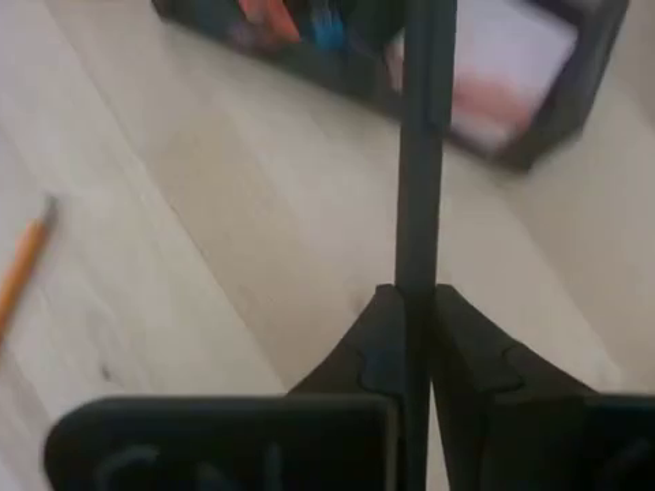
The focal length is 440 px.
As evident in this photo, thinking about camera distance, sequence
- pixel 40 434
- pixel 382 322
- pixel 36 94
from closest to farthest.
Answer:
pixel 382 322
pixel 40 434
pixel 36 94

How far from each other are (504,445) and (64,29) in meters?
0.267

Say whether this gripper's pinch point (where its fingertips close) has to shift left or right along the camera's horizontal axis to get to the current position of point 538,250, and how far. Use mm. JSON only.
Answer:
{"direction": "right", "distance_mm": 86}

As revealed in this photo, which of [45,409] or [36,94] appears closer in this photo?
[45,409]

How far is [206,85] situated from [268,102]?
1.24 inches

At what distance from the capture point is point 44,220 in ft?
0.703

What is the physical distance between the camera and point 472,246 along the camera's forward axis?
0.700 feet

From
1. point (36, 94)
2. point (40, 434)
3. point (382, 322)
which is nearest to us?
point (382, 322)

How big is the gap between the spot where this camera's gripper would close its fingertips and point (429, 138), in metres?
0.043

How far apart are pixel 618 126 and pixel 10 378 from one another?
319mm

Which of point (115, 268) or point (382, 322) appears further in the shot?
point (115, 268)

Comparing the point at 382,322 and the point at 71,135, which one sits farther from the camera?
the point at 71,135

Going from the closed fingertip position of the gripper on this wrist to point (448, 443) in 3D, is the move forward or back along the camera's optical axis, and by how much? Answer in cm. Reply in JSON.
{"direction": "back", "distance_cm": 3.6}

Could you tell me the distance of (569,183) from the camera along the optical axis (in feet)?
0.715

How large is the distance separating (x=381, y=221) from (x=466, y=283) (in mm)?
51

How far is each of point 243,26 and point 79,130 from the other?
9.3 centimetres

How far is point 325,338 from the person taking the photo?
20.7 cm

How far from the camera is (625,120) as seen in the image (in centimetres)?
22.3

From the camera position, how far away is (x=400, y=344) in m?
0.075

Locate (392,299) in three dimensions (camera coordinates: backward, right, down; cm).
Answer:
(-9.8, 1.5, 1.2)

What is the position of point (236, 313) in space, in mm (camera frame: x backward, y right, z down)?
(-209, -41, 31)

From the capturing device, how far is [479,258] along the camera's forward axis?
0.212m

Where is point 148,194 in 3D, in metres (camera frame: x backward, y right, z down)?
(-0.216, -0.084, -0.024)

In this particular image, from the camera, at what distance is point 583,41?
215mm

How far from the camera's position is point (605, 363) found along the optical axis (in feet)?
0.676

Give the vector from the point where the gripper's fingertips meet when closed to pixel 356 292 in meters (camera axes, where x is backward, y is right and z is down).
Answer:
(-0.102, -0.005, 0.004)

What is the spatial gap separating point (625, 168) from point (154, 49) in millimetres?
249
